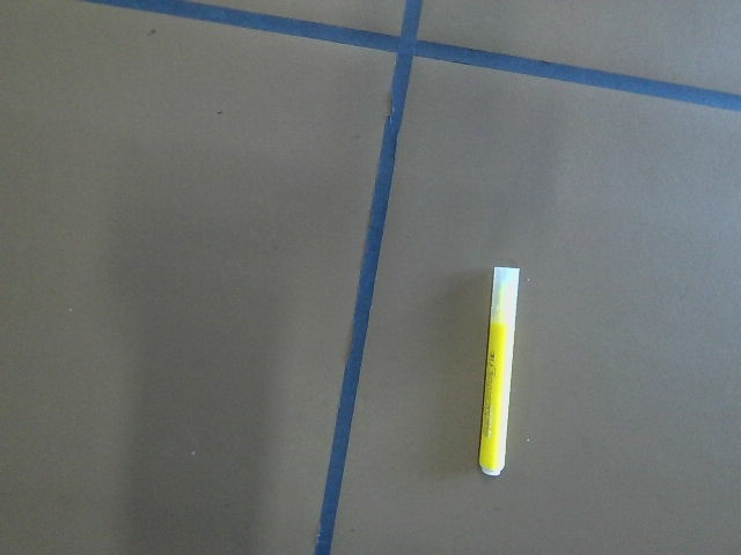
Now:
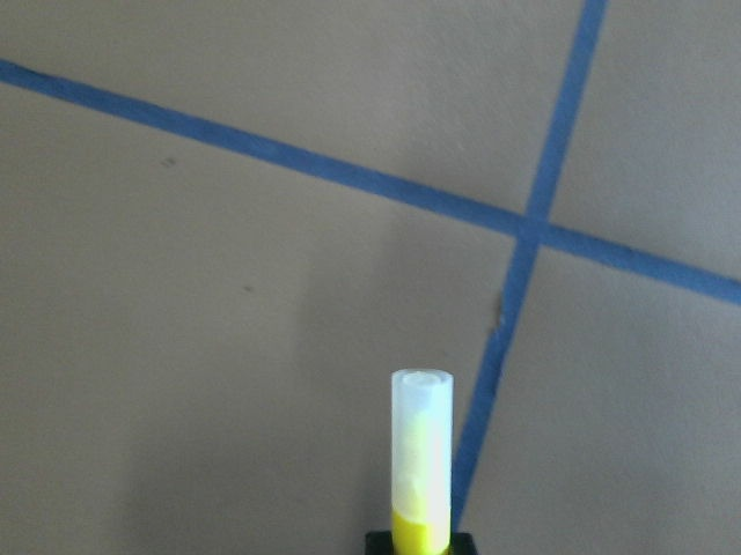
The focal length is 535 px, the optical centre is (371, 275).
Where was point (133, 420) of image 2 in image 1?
[156, 209]
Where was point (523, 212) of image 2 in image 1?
[399, 34]
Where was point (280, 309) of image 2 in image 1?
[244, 121]
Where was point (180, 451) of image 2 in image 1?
[191, 225]
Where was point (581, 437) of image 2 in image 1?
[453, 180]
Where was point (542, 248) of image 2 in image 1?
[415, 57]
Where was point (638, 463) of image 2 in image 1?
[491, 191]
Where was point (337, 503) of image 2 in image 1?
[301, 244]
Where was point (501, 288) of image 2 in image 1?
[391, 88]
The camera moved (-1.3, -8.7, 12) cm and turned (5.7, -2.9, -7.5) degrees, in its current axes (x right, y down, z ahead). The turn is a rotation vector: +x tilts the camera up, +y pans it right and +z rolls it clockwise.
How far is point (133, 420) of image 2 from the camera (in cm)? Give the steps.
Same point in image 1: (156, 209)
Lens distortion: small
Corrected for the turn = (156, 209) rotated by (-5.7, 2.9, 7.5) degrees = (195, 238)
Disparity in y = 238 - 420 = -182 px
Pixels from centre = 238 - 275 = -37 px
Depth = (focal length * move down - pixels from centre * move ahead) / disparity = (535 * (-8.7) - (-37) * 12) / (-182) = (-4654.5 - (-444)) / (-182) = -4210.5 / (-182) = 23.1 cm
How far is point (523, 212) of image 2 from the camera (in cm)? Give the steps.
Same point in image 1: (399, 34)
Lens distortion: small
Corrected for the turn = (399, 34) rotated by (-5.7, 2.9, 7.5) degrees = (451, 101)
Disparity in y = 101 - 212 = -111 px
Pixels from centre = 101 - 275 = -174 px
Depth = (focal length * move down - pixels from centre * move ahead) / disparity = (535 * (-8.7) - (-174) * 12) / (-111) = (-4654.5 - (-2088)) / (-111) = -2566.5 / (-111) = 23.1 cm
